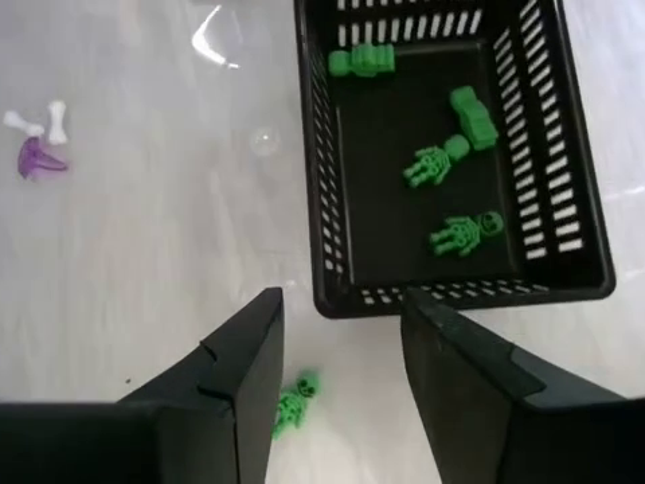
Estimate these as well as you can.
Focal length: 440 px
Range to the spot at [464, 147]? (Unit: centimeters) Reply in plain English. The depth at the spot at [464, 147] is 21.6 centimetres.
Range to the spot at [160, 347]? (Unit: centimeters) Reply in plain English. The depth at the spot at [160, 347] is 21.9 centimetres.
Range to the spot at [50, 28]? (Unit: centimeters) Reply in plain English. The depth at the spot at [50, 28] is 25.1 centimetres.
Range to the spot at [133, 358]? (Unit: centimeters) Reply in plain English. The depth at the spot at [133, 358] is 21.9 centimetres.
